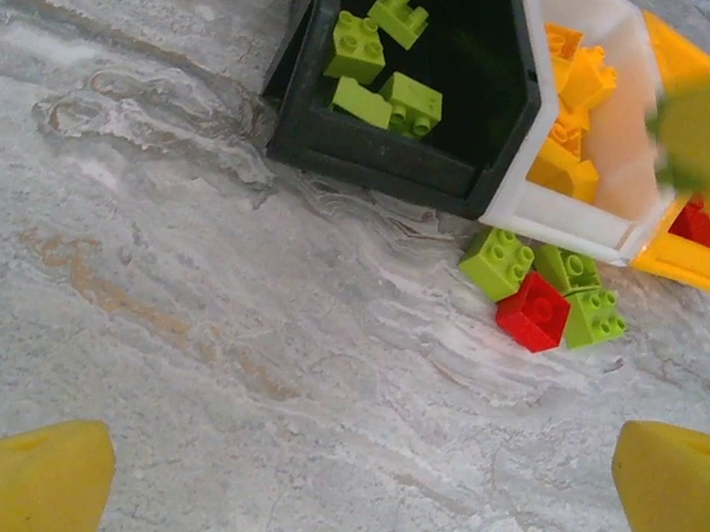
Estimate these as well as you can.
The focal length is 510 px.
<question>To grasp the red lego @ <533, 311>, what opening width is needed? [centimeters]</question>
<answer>About 3.4 centimeters</answer>
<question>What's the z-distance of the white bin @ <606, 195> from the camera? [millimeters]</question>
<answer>About 335 millimeters</answer>
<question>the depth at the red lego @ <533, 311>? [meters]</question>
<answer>About 0.270 meters</answer>
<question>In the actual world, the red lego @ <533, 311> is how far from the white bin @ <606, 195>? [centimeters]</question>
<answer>About 12.0 centimeters</answer>
